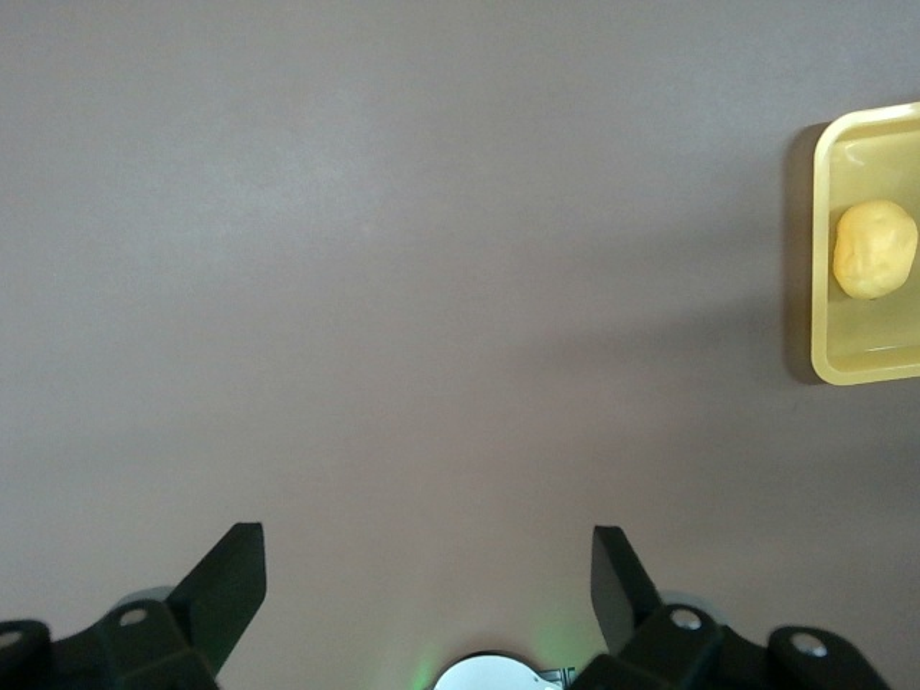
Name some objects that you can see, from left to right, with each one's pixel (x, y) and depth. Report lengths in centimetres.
yellow plastic tray: [863, 155], 53.0 cm
yellow potato: [874, 252], 50.9 cm

